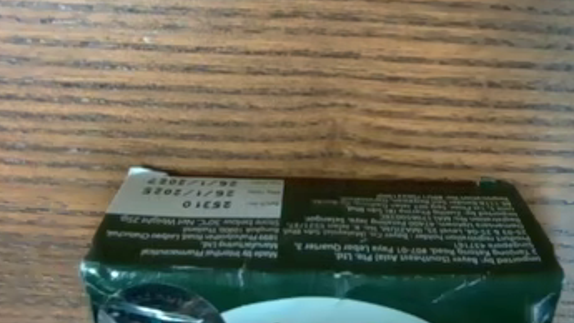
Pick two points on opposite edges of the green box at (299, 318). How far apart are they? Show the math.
Physical span ≈ 6.2 cm
Edges: (94, 318), (551, 318)
Span in pixels = 551 − 94 = 457 px
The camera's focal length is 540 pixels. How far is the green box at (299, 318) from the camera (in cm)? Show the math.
Depth = focal length × physical span / span in pixels = 540 × 6.2 / 457 = 7.3 cm
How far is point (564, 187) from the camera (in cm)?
9.1
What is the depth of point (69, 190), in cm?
9.3
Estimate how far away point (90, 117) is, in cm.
8.6
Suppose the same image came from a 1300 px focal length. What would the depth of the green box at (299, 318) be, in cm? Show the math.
Depth = focal length × physical span / span in pixels = 1300 × 6.2 / 457 = 17.6 cm
